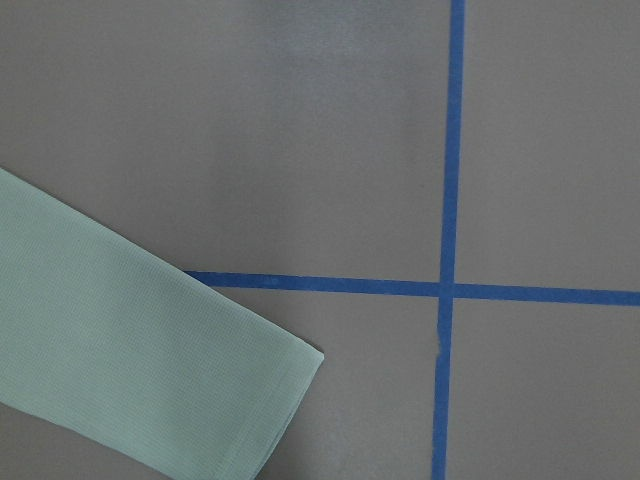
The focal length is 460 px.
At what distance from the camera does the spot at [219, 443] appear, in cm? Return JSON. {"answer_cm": 32}
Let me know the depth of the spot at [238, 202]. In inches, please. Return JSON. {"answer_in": 13}
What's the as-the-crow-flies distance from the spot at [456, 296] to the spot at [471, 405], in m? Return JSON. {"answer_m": 0.08}
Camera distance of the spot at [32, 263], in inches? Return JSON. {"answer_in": 13}
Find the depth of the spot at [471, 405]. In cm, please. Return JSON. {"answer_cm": 32}
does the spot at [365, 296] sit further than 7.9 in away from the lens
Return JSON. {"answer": true}
